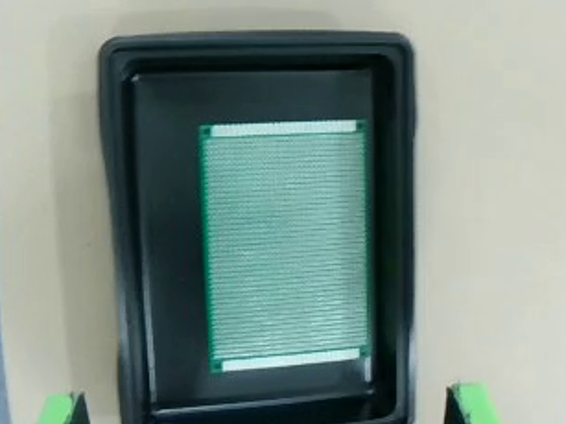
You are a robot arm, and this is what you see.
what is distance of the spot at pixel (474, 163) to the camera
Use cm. 33.6 cm
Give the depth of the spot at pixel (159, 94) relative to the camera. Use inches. 11.7 in
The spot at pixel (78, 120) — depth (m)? 0.296 m
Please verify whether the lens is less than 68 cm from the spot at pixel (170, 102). yes
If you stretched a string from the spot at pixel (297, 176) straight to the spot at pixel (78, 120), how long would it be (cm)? 10.6 cm
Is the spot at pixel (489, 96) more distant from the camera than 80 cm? no
